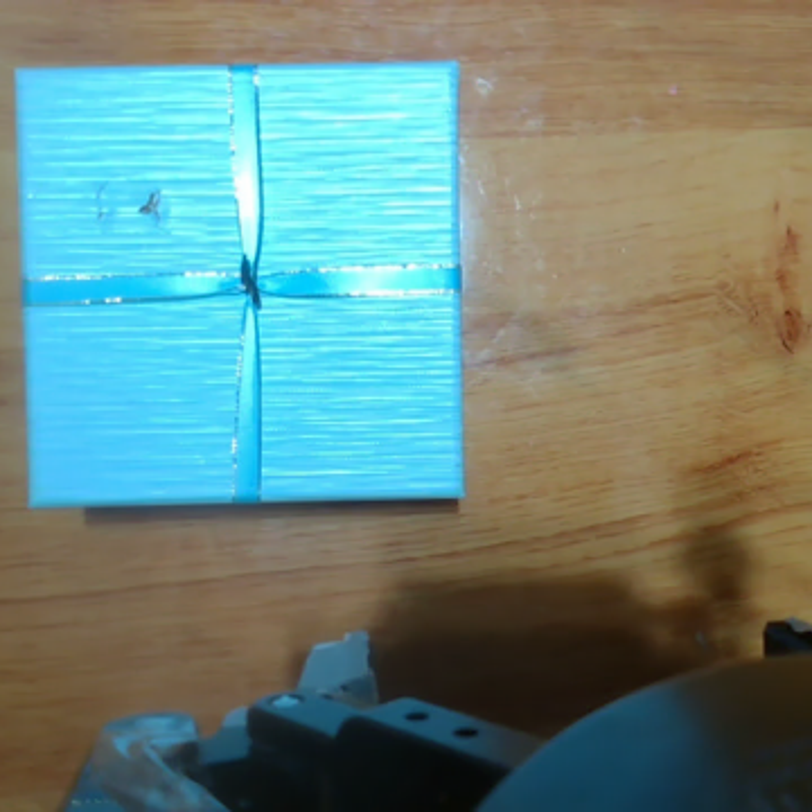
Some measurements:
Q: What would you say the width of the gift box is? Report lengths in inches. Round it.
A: 6
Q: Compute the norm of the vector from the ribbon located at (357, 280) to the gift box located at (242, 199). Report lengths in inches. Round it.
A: 2
